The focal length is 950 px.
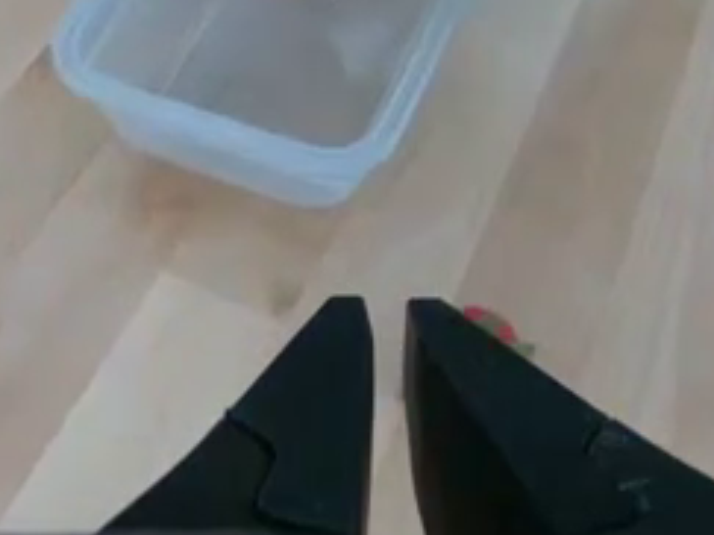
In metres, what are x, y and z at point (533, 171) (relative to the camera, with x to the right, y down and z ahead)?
(0.064, -0.035, 0.349)

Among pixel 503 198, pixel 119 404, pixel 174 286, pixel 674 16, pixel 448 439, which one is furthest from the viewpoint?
pixel 674 16

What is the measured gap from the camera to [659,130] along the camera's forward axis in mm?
362

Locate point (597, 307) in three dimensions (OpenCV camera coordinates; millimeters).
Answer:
(79, 13, 323)

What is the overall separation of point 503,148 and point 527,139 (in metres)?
0.01

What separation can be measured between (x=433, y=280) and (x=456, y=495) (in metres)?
0.24

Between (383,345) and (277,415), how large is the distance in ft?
0.77

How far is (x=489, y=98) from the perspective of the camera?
36.5 centimetres

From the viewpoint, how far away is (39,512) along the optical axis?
0.913 feet

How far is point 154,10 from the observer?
1.149ft

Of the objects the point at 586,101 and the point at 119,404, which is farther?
the point at 586,101

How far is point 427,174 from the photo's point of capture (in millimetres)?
346

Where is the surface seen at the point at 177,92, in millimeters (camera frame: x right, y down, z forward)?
(-69, -67, 358)

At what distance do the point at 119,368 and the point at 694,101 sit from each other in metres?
0.24

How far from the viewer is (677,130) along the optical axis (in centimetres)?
36.3

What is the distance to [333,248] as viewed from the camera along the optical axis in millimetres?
328

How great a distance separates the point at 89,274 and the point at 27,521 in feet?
0.27

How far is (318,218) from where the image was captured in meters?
0.33

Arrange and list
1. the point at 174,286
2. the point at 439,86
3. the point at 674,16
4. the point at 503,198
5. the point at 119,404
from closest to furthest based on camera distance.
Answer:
1. the point at 119,404
2. the point at 174,286
3. the point at 503,198
4. the point at 439,86
5. the point at 674,16

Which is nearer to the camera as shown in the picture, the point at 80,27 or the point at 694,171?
the point at 80,27

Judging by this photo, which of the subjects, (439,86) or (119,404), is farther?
(439,86)

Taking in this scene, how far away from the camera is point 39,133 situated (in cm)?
34.5

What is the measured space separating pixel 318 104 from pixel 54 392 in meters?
0.14
